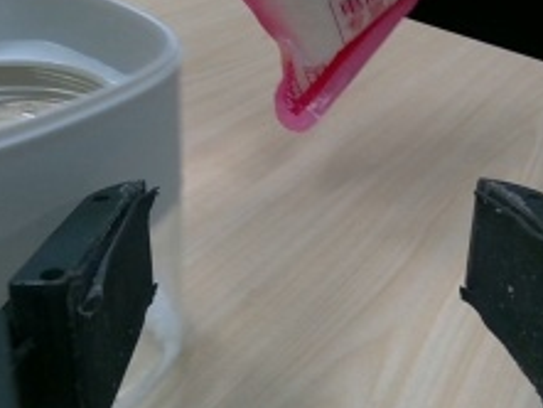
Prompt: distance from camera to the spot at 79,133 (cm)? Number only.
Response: 9.2

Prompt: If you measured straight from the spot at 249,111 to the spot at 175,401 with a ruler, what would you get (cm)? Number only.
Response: 17.5

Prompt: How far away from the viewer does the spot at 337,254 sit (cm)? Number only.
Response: 21.4

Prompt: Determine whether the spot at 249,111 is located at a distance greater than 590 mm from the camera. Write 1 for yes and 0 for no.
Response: 0

